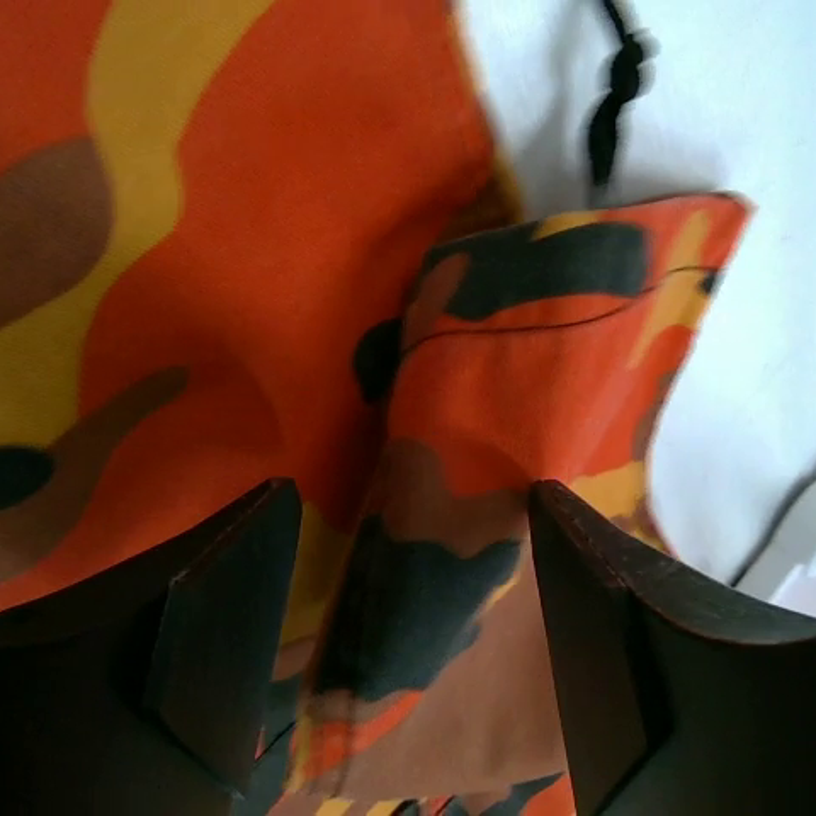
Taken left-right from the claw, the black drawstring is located 5.4 cm to the right.
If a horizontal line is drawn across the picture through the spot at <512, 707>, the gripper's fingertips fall above it.
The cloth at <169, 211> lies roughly 7.4 cm from the fingertips.
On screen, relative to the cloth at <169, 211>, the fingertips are lower.
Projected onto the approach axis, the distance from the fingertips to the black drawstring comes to 9.3 cm.
